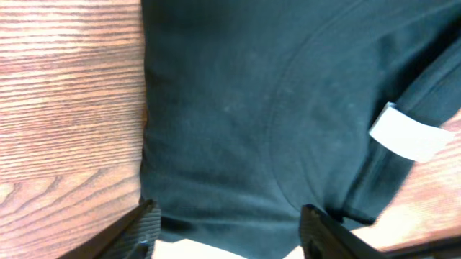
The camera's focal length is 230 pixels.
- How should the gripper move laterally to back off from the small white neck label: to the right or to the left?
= left
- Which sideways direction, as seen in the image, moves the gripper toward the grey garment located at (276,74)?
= right
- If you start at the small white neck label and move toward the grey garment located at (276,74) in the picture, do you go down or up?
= up
